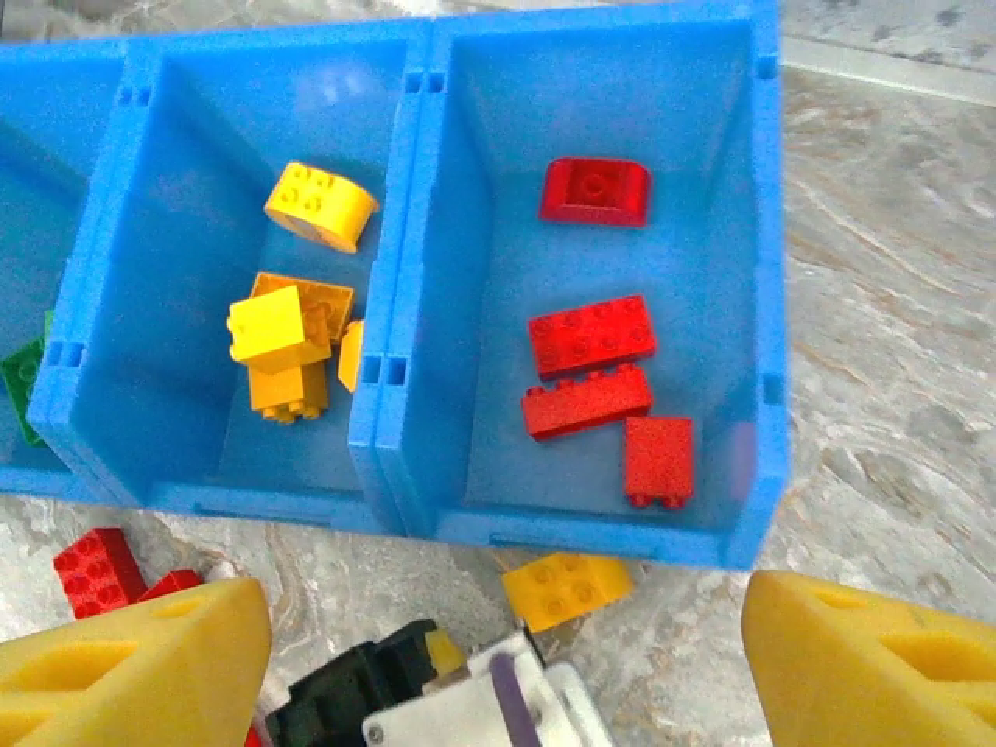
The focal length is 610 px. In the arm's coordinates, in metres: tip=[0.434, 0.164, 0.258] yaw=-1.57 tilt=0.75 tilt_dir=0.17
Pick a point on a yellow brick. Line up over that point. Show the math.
Yellow brick: at (557, 587)
Where the gripper would land: (576, 572)
Error right in the picture ≈ -0.010 m
Error up in the picture ≈ -0.007 m
Picture right, in the arm's axes = (cos(yaw), sin(yaw)) = (cos(-1.57), sin(-1.57)) = (0.001, -1.000)
Picture up, in the arm's axes = (-sin(yaw), cos(yaw)) = (1.000, 0.001)
Move = error right * picture right + error up * picture up = -0.010 * (0.001, -1.000) + (-0.007) * (1.000, 0.001) = (-0.007, 0.010) m
Target = tip + move = (0.434, 0.164) + (-0.007, 0.010) = (0.427, 0.174) m
Distance to move = sqrt((-0.007)^2 + 0.010^2) = 0.012 m
Lined up already (within 0.02 m)? 0.012 < 0.02, so yes
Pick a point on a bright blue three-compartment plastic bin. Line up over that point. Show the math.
Bright blue three-compartment plastic bin: at (147, 148)
Where the gripper would land: (576, 572)
Error right in the picture ≈ -0.197 m
Error up in the picture ≈ 0.205 m
Picture right, in the arm's axes = (cos(yaw), sin(yaw)) = (cos(-1.57), sin(-1.57)) = (0.001, -1.000)
Picture up, in the arm's axes = (-sin(yaw), cos(yaw)) = (1.000, 0.001)
Move = error right * picture right + error up * picture up = -0.197 * (0.001, -1.000) + 0.205 * (1.000, 0.001) = (0.205, 0.197) m
Target = tip + move = (0.434, 0.164) + (0.205, 0.197) = (0.639, 0.361) m
Distance to move = sqrt(0.205^2 + 0.197^2) = 0.284 m
Lined up already (within 0.02 m)? 0.284 >= 0.02, so no
